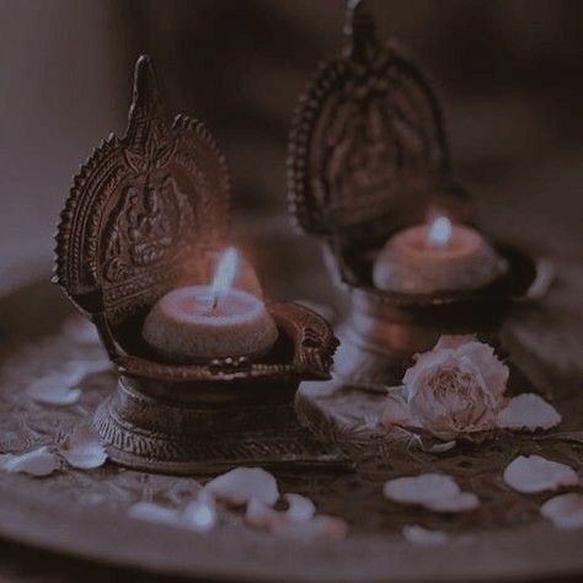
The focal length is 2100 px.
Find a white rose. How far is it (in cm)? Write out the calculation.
Pixel: (450, 389)
Edges: (384, 422), (504, 364)
Apparent span = sqrt((504 - 384)^2 + (422 - 364)^2) = 133 px
Physical span: about 4.1 cm
Depth = focal length * physical span / apparent span = 2100 * 4.1 / 133 = 64.7 cm
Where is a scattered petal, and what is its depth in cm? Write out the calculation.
Pixel: (431, 493)
Edges: (384, 486), (479, 501)
Apparent span = sqrt((479 - 384)^2 + (501 - 486)^2) = 96 px
Physical span: about 2.8 cm
Depth = focal length * physical span / apparent span = 2100 * 2.8 / 96 = 61.2 cm
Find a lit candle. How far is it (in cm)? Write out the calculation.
Pixel: (210, 319)
Edges: (143, 327), (268, 313)
Apparent span = sqrt((268 - 143)^2 + (327 - 313)^2) = 126 px
Physical span: about 3.9 cm
Depth = focal length * physical span / apparent span = 2100 * 3.9 / 126 = 65.0 cm
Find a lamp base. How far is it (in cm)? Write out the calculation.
Pixel: (207, 427)
Edges: (94, 420), (345, 459)
Apparent span = sqrt((345 - 94)^2 + (459 - 420)^2) = 254 px
Physical span: about 7.7 cm
Depth = focal length * physical span / apparent span = 2100 * 7.7 / 254 = 63.7 cm
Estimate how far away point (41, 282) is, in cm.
77.2
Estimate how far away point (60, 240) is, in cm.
63.1
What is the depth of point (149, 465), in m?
0.63
